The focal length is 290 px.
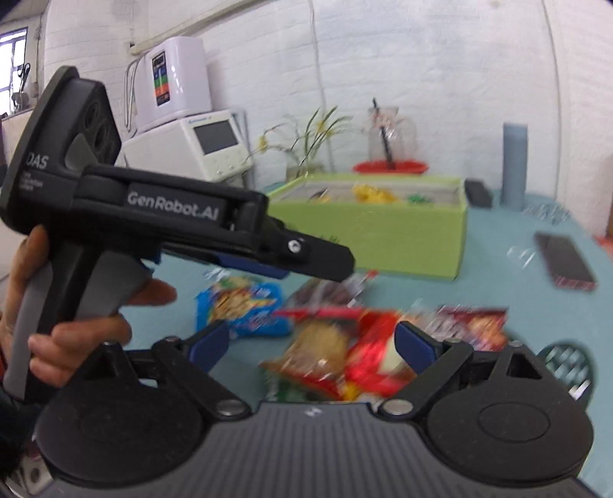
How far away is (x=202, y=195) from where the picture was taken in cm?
8.6

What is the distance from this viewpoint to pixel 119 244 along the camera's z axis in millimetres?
116

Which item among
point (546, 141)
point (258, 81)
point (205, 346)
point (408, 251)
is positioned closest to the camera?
point (205, 346)

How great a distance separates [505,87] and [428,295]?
0.626 meters

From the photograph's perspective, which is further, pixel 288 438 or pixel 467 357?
pixel 467 357

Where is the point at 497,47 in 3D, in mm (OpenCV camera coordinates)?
(457, -528, 462)

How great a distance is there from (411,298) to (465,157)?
21.61 inches

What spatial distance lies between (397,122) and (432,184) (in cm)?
28.7

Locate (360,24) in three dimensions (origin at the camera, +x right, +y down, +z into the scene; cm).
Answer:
(12.0, -63.7, 58.5)

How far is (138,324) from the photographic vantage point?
31.3 centimetres

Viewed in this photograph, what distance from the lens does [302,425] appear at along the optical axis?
51 mm

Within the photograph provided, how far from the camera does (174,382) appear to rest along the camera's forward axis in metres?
0.065

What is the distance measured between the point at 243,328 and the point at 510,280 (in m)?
0.319

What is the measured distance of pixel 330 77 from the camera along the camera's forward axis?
2.306ft

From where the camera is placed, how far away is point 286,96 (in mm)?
786

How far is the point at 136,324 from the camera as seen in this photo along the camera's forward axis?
31.4cm

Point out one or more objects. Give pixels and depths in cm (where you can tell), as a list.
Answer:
- blue packet [245, 306]: 28.0 cm
- phone [565, 264]
- red-and-brown packet [471, 326]: 21.4 cm
- red-and-yellow biscuit packet [373, 359]: 20.2 cm

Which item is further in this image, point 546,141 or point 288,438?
point 546,141
